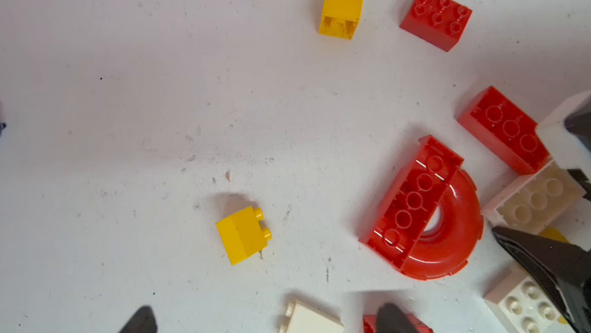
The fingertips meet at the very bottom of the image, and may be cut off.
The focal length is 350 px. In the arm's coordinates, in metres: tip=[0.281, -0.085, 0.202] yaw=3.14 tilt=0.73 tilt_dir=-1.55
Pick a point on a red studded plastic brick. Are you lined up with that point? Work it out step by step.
Red studded plastic brick: pixel (436, 20)
Spot straight below the gripper: (265, 266)
Offset right in the picture ~ 0.148 m
Offset up in the picture ~ 0.187 m
Picture right, in the arm's axes = (cos(yaw), sin(yaw)) = (cos(3.14), sin(3.14)) = (-1.000, 0.002)
Picture up, in the arm's axes = (-sin(yaw), cos(yaw)) = (-0.002, -1.000)
Move = offset right * picture right + offset up * picture up = 0.148 * (-1.000, 0.002) + 0.187 * (-0.002, -1.000) = (-0.148, -0.187) m
Goal = tip + move = (0.281, -0.085) + (-0.148, -0.187) = (0.133, -0.272) m
Distance to move = sqrt((-0.148)**2 + (-0.187)**2) = 0.238 m
Lined up (within 0.02 m)? 0.238 >= 0.02, so no
